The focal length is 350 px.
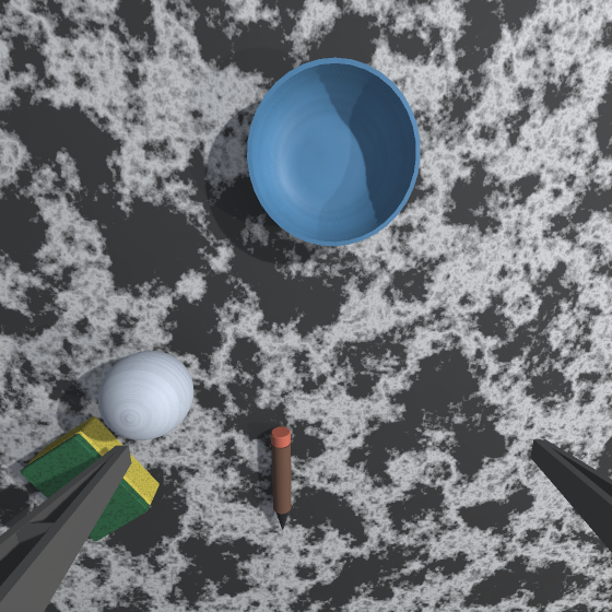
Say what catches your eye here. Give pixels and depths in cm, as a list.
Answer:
- sponge (79, 457): 27.3 cm
- ball (145, 395): 23.1 cm
- bowl (333, 152): 25.2 cm
- marker (281, 472): 30.5 cm

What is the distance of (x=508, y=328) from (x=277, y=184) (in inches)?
9.07

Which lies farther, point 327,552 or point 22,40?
point 327,552

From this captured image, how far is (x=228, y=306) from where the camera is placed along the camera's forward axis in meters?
0.281

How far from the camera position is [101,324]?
278 millimetres

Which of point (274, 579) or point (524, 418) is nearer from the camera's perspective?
point (524, 418)

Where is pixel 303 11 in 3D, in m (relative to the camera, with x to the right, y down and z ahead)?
(-0.002, -0.197, 0.231)

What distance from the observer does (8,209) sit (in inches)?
9.90

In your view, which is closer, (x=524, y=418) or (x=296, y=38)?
(x=296, y=38)

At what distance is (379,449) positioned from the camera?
0.326 metres

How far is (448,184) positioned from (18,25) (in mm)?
311

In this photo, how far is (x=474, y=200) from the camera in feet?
0.889

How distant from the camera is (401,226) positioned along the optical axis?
0.273m

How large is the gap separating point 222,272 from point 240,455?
0.169 metres

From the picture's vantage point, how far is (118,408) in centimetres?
22.9

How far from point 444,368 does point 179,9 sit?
1.094 ft

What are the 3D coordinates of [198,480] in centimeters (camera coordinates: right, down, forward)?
(-10.0, 16.2, 32.2)

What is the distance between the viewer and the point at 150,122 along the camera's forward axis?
24.3cm
